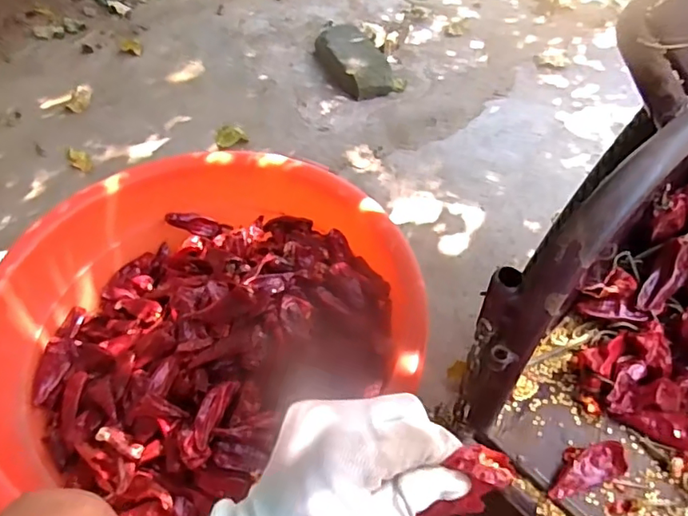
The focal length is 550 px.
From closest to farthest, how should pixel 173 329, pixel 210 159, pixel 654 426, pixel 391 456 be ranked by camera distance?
pixel 391 456 < pixel 654 426 < pixel 173 329 < pixel 210 159

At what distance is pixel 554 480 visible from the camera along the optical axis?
389 millimetres

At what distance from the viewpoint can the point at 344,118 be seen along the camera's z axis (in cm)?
119.9

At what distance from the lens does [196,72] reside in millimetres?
1298

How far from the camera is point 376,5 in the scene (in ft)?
4.93

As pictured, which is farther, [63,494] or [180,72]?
[180,72]

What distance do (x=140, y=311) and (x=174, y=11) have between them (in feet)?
3.18

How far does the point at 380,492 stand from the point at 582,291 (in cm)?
26.3

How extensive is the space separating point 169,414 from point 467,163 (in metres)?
0.82

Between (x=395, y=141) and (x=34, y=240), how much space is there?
2.380 ft

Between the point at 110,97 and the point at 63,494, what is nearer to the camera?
the point at 63,494

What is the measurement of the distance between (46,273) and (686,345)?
784 millimetres

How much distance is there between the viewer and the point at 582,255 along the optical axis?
273mm

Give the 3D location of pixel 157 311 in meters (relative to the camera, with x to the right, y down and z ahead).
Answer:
(-0.275, 0.080, 0.813)

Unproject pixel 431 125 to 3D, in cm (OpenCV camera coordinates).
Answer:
(19.6, -29.6, 122.6)

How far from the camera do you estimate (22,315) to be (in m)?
0.76

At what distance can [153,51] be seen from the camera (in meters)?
1.33

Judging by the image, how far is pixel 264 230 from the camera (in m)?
0.90

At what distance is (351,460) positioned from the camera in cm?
26.0

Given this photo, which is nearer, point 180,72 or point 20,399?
point 20,399

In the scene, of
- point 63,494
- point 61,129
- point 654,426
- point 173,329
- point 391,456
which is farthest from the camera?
point 61,129

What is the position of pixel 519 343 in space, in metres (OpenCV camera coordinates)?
(0.103, 0.050, 0.322)

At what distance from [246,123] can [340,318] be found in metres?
0.59
